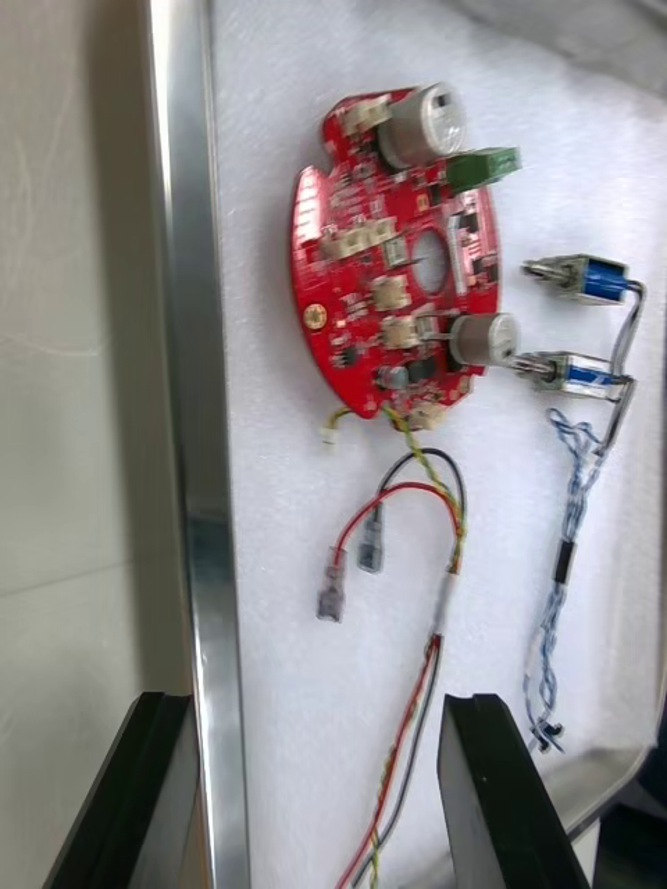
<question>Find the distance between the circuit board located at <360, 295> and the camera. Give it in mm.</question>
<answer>149 millimeters</answer>
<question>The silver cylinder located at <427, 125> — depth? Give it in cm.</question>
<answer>13.2 centimeters</answer>
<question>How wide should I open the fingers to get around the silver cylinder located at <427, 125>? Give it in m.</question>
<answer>0.022 meters</answer>
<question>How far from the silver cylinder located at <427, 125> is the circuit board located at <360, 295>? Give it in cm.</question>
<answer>4.3 centimeters</answer>
